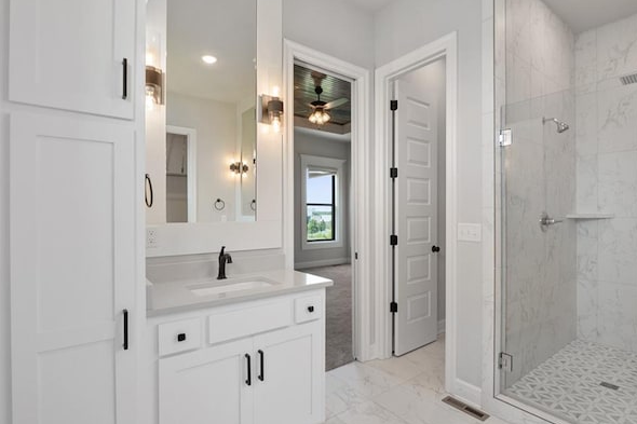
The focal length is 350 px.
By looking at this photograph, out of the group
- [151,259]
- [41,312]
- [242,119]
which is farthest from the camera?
[242,119]

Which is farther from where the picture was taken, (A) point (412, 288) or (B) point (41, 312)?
(A) point (412, 288)

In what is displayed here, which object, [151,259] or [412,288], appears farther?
[412,288]

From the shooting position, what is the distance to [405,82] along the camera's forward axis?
3.01 m

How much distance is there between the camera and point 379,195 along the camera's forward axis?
2.88 m

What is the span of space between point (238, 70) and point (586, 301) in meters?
3.17

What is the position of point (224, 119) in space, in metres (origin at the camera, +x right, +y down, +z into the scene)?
(-0.59, -0.58, 2.22)

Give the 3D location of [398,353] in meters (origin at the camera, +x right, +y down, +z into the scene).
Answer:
(0.69, 1.21, 2.94)

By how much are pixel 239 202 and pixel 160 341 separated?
3.35 ft

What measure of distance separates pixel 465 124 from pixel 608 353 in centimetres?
204

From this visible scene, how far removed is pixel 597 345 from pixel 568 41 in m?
2.61

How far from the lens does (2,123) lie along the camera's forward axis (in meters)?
1.06

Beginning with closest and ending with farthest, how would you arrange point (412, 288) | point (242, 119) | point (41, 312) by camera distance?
1. point (41, 312)
2. point (242, 119)
3. point (412, 288)

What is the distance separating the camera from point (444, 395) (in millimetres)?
2303

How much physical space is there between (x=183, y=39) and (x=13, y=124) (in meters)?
1.24

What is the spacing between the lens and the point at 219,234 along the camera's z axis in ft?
6.99

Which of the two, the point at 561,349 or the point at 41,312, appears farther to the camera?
the point at 561,349

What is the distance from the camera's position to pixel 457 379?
230cm

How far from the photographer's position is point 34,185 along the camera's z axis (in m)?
1.10

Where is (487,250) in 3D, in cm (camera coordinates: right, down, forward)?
(106, 24, 215)

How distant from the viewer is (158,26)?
1984mm

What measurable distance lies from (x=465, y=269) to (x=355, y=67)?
1.78 meters

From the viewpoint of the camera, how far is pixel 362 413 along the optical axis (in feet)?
6.89
